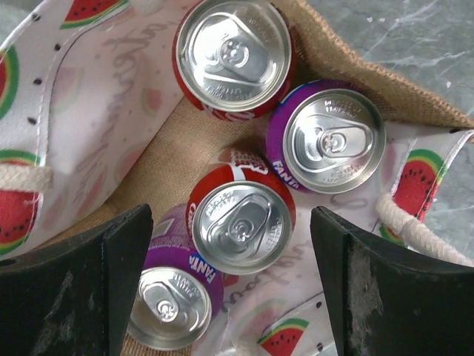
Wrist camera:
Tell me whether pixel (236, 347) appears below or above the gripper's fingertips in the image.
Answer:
Below
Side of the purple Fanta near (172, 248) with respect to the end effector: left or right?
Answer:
left
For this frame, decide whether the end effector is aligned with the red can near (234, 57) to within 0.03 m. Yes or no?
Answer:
No
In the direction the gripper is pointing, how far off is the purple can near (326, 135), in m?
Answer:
0.028
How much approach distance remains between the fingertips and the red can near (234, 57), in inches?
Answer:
1.9
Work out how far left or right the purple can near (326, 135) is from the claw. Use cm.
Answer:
right: 4.6
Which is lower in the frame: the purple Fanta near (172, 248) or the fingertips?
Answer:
The purple Fanta near (172, 248)
